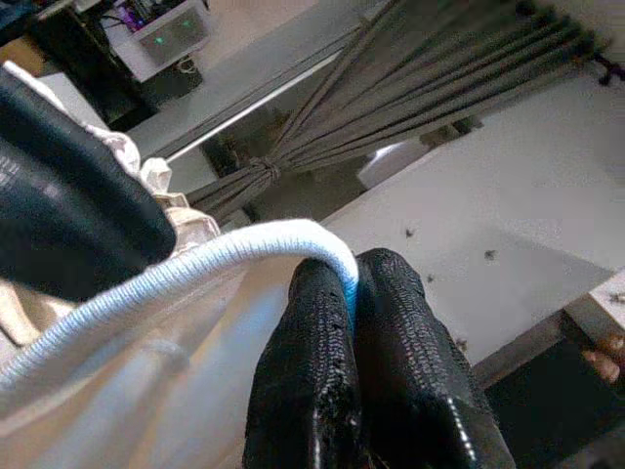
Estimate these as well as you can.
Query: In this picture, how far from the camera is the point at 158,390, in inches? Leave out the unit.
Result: 4.2
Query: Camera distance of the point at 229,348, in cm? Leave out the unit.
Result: 10.5
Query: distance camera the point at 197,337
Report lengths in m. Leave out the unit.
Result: 0.105
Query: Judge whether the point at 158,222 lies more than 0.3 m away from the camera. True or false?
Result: false
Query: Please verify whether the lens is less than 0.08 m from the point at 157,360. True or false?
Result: false
